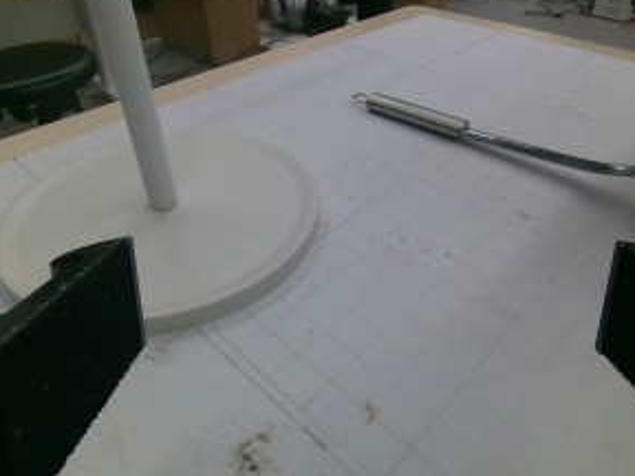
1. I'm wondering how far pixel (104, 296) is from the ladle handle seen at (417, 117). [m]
0.387
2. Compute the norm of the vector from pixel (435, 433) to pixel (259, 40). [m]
2.376
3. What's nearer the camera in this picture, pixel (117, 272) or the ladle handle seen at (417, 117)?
pixel (117, 272)
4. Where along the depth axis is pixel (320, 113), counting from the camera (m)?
0.457
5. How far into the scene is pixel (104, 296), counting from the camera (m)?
0.078
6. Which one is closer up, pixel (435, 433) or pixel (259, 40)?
pixel (435, 433)
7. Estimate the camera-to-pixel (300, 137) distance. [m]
0.419
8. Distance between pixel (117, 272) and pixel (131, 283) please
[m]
0.005
